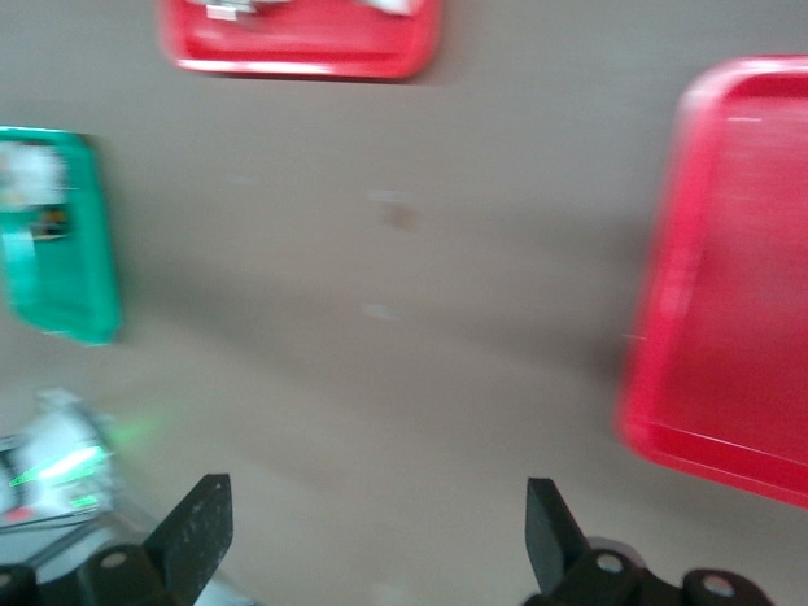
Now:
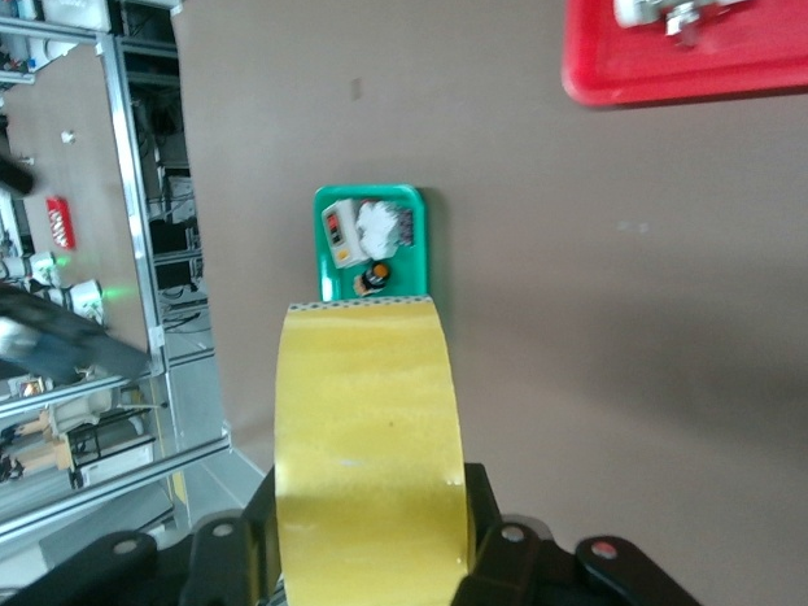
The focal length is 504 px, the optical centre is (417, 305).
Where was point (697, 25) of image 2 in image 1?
[254, 15]
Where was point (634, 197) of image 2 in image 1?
[237, 154]
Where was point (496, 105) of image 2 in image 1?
[131, 60]
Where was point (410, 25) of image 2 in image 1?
out of view
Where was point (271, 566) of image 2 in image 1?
on the gripper
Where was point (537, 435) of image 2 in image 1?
[199, 361]
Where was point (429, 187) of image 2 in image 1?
[88, 134]
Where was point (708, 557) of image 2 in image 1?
[315, 440]
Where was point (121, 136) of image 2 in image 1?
out of view
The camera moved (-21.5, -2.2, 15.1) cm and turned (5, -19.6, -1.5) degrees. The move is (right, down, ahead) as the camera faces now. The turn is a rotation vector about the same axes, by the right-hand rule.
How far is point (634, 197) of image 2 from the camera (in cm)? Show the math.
Match in image 1: (237, 154)
Lens distortion: small
With the camera's turn undone = (237, 154) rotated by (-5, 19.6, 1.5) degrees = (421, 206)
Disparity in x = 421 - 634 = -213 px
Pixels from centre = 421 - 417 = 4 px
Depth = (focal length · move right - pixels from centre · move ahead) / disparity = (504 · (-21.5) - 4 · 15.1) / (-213) = (-10836 - 60.4) / (-213) = -10896.4 / (-213) = 51.2 cm
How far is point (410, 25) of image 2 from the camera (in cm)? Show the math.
Match in image 1: out of view, so can't triangulate
Depth by eye ≈ 66.9 cm
